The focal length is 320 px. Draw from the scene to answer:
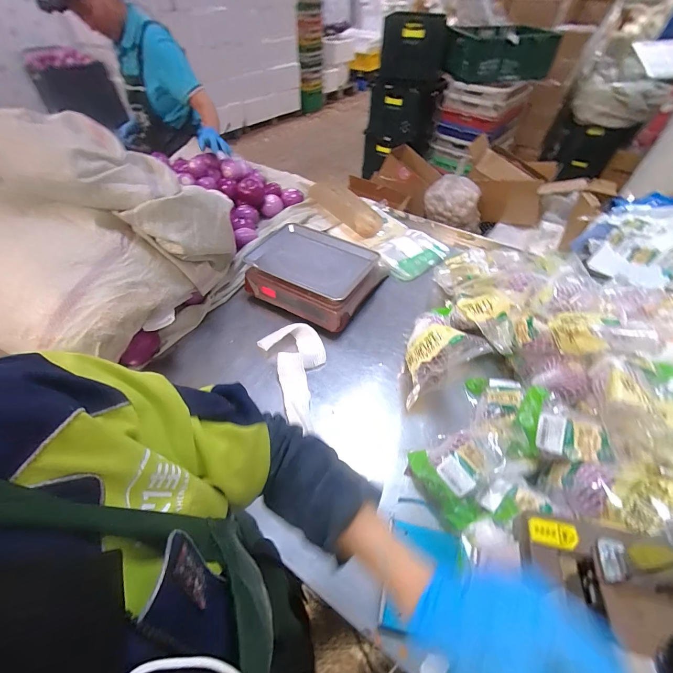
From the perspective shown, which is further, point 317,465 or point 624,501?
point 624,501

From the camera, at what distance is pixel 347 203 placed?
4.326 ft

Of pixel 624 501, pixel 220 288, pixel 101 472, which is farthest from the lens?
pixel 220 288

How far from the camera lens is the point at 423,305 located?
3.260 feet

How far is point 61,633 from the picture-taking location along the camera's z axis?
0.138 meters

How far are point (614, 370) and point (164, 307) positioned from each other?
90.5cm

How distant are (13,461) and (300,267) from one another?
0.818 meters

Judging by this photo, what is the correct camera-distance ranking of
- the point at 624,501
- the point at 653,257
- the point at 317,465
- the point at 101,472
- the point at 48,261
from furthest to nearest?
1. the point at 653,257
2. the point at 48,261
3. the point at 624,501
4. the point at 317,465
5. the point at 101,472

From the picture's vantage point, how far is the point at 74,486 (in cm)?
17.9

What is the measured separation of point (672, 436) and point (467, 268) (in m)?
0.560

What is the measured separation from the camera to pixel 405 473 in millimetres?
645

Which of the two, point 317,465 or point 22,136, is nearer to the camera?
point 317,465

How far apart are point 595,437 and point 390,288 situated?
2.123 feet

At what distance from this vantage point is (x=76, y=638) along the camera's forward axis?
0.140m

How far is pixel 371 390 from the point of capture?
30.26 inches

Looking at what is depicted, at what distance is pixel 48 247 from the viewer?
0.616 m

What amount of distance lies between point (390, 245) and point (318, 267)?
359mm

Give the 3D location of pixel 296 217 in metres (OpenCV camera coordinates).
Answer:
(-0.157, -0.465, 1.263)

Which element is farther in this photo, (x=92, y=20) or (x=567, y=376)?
(x=92, y=20)

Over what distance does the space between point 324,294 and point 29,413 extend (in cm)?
70.3

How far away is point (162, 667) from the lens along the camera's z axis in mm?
154

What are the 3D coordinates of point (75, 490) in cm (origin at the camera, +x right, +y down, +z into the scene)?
(-14.4, 8.5, 17.9)

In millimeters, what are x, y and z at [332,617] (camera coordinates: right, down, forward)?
(-16, 1010, 1164)
